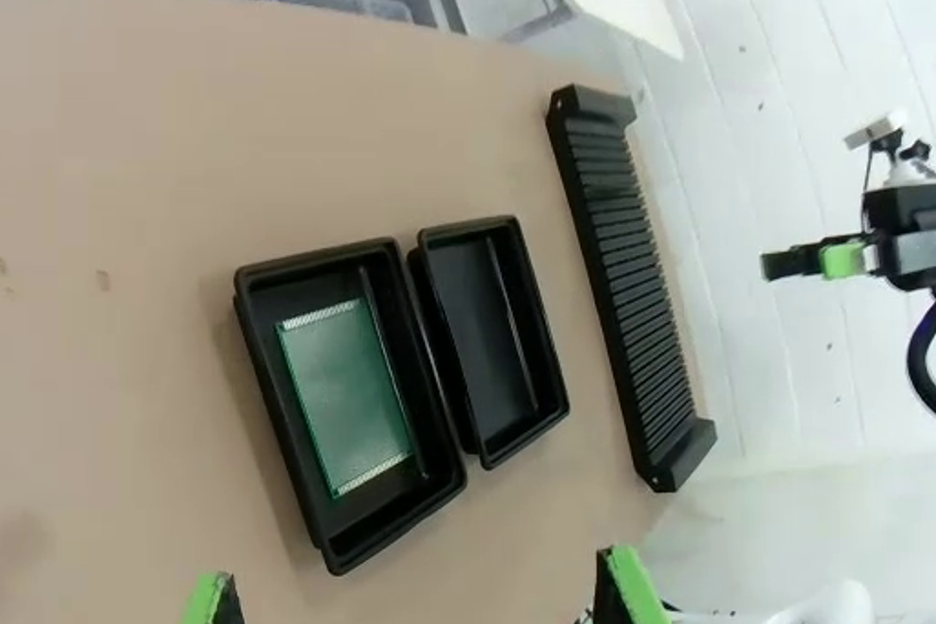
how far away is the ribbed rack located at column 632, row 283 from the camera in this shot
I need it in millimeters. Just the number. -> 755
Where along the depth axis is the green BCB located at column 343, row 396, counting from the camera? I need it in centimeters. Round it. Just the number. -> 43
